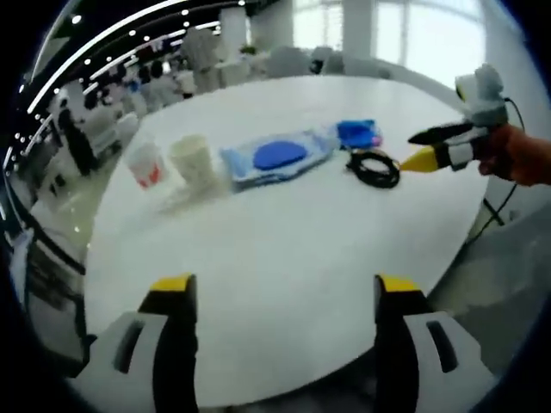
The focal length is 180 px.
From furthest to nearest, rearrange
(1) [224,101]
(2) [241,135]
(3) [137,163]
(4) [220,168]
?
(1) [224,101] > (2) [241,135] > (4) [220,168] > (3) [137,163]

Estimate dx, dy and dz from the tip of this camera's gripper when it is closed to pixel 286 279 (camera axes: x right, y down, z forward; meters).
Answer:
(0.007, 0.039, 0.077)

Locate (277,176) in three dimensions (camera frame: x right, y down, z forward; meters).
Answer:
(-0.008, -0.044, 0.311)

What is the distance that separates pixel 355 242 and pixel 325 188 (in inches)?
4.16

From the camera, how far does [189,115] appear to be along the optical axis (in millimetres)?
590

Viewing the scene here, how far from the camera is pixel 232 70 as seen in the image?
7.585ft

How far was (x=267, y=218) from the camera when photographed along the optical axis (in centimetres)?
26.2

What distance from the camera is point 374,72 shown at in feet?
4.058

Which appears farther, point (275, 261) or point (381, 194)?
point (381, 194)

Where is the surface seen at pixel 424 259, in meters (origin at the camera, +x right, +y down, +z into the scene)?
(0.207, 0.083, 0.198)

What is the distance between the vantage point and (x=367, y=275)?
0.643 ft

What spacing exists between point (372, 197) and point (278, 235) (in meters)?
0.169

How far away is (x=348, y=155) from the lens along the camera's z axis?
362 millimetres

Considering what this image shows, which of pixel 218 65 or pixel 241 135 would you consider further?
pixel 218 65

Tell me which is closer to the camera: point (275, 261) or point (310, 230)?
point (275, 261)

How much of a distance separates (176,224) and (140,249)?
0.080 meters

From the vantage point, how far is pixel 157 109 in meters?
1.781

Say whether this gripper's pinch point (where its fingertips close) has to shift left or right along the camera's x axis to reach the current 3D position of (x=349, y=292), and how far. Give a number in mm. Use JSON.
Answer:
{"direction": "right", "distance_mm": 82}

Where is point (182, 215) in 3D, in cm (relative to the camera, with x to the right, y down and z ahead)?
(-16.2, 2.1, 26.8)

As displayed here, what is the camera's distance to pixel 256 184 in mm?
308

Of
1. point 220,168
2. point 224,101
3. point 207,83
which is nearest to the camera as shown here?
point 220,168

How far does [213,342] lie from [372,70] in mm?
1974

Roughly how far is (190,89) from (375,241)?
130.14 inches

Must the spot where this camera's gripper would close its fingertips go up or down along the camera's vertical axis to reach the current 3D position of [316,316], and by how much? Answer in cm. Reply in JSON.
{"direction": "down", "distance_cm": 7.4}

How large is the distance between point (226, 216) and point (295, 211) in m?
0.103

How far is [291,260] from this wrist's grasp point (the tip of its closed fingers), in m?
0.096

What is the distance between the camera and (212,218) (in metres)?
0.264
